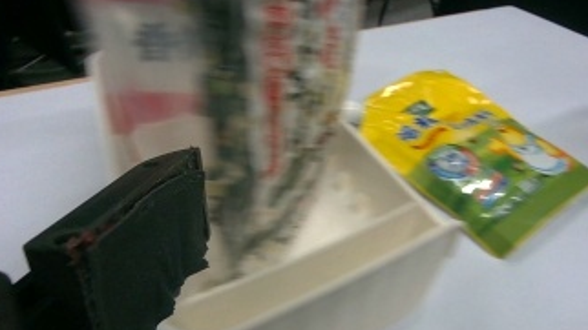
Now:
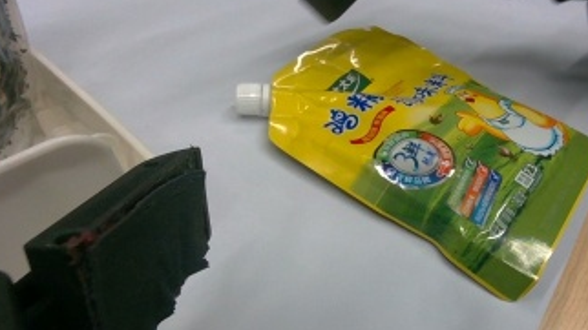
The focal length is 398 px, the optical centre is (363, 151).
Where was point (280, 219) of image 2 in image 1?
[492, 278]
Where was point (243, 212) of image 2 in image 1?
[464, 265]
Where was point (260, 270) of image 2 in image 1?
[481, 315]
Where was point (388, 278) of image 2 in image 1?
out of view
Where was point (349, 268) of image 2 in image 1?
out of view
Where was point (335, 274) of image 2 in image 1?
out of view
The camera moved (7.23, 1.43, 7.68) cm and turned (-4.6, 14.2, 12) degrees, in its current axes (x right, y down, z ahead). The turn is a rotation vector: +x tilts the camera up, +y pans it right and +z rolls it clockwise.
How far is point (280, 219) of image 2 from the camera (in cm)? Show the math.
Same point in image 1: (492, 278)
Lens distortion: small
With the camera's turn undone = (492, 278) rotated by (4.6, -14.2, -12) degrees = (407, 221)
Shift in x = 407 - 280 = 127 px
Pixels from centre = 407 - 363 = 44 px
Depth = (focal length * move right - pixels from centre * move ahead) / shift = (398 * 7.23 - 44 * 7.68) / 127 = (2877.54 - 337.92) / 127 = 2539.62 / 127 = 20.0 cm
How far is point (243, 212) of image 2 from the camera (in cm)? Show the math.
Same point in image 1: (464, 265)
Lens distortion: small
With the camera's turn undone = (464, 265) rotated by (4.6, -14.2, -12) degrees = (380, 216)
Shift in x = 380 - 243 = 137 px
Pixels from centre = 380 - 363 = 17 px
Depth = (focal length * move right - pixels from centre * move ahead) / shift = (398 * 7.23 - 17 * 7.68) / 137 = (2877.54 - 130.56) / 137 = 2746.98 / 137 = 20.1 cm
